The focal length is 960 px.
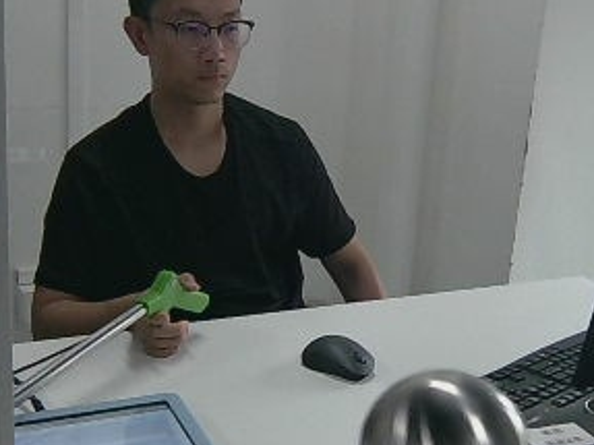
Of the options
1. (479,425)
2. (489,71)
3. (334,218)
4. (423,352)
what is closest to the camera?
(479,425)

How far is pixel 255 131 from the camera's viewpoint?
1715 mm

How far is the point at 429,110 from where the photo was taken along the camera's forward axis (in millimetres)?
2694

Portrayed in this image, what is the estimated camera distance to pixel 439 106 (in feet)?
8.692

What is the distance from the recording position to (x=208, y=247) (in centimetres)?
165.3

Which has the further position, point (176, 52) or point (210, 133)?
point (210, 133)

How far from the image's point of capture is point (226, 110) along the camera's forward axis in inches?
67.21

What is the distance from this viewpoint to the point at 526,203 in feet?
8.002

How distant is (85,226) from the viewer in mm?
1610

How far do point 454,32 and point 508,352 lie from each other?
135.5cm

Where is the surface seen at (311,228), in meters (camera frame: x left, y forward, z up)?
(-0.027, 1.769, -0.011)

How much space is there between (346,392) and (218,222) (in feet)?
1.614

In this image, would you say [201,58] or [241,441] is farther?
[201,58]

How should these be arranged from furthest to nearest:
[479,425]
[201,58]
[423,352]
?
[201,58]
[423,352]
[479,425]

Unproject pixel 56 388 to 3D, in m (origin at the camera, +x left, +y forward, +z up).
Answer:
(0.298, 1.231, -0.207)

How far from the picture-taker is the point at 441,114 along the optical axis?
8.675 feet

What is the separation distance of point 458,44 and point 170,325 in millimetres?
1513

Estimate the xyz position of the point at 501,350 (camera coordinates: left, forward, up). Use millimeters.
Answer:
(-311, 1439, -195)

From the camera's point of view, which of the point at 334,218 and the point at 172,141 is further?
the point at 334,218

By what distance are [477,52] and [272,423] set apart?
159.4 cm

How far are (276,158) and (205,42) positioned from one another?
0.270 metres

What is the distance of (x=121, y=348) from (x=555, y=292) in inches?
31.19

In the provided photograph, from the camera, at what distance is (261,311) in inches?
66.63
